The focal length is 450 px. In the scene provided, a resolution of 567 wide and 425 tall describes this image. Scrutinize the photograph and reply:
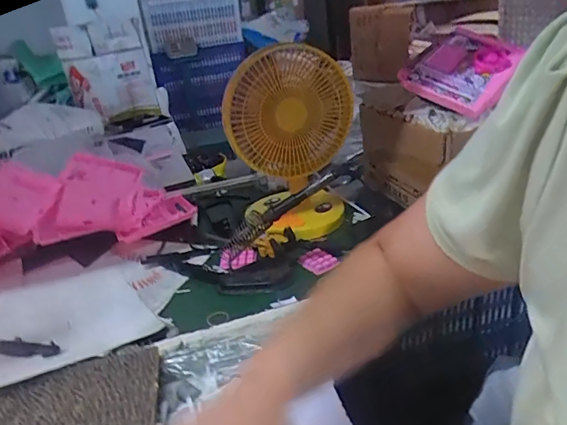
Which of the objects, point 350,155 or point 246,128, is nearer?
point 246,128

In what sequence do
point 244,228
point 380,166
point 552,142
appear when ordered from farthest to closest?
point 380,166 → point 244,228 → point 552,142

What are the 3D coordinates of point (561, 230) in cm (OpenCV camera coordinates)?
(15.5, 1.0, 25.0)

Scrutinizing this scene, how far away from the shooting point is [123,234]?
85.9 cm

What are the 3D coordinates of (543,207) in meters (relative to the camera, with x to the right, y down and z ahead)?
(0.149, -0.003, 0.257)

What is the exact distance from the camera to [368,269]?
39.7 cm

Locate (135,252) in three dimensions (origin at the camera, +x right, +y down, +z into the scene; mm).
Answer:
(-283, 77, 849)

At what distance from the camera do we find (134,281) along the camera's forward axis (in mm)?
736

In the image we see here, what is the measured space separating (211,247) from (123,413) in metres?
0.39

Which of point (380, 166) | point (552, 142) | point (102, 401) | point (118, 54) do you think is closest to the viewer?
point (552, 142)

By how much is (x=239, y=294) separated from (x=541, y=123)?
0.49m

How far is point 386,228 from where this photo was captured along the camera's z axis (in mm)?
442

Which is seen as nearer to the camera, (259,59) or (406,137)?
(259,59)

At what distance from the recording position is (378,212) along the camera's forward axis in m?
0.84

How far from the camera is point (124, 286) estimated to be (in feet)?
2.36

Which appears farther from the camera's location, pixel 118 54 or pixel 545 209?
pixel 118 54

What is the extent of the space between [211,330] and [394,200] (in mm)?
435

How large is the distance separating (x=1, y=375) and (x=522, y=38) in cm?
131.4

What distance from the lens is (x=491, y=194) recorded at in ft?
0.94

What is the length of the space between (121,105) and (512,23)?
159.0 centimetres

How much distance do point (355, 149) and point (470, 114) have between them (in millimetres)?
409

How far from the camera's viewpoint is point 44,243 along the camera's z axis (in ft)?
2.70

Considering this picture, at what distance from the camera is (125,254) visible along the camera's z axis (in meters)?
0.84
